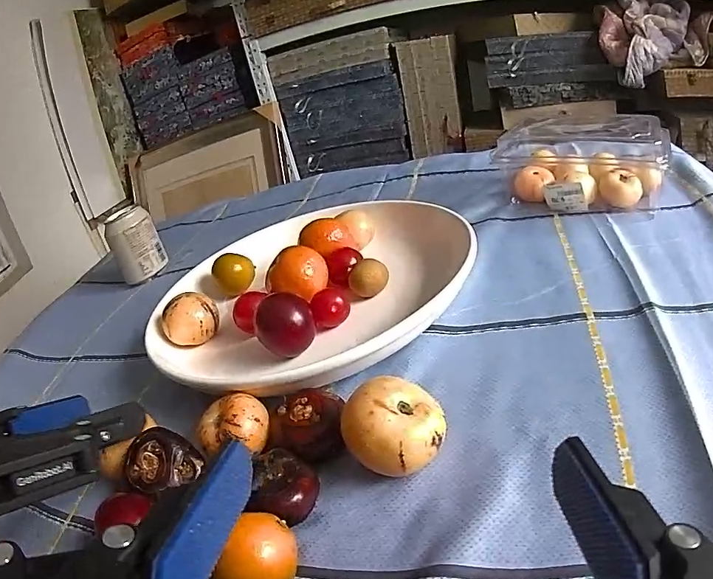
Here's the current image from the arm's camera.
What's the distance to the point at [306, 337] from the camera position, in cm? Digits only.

27.7

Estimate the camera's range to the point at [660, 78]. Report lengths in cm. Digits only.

91.2

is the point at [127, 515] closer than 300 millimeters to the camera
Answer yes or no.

yes

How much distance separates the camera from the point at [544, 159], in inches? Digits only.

16.7

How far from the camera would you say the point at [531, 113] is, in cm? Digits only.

117.3

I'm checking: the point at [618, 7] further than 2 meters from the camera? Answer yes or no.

no

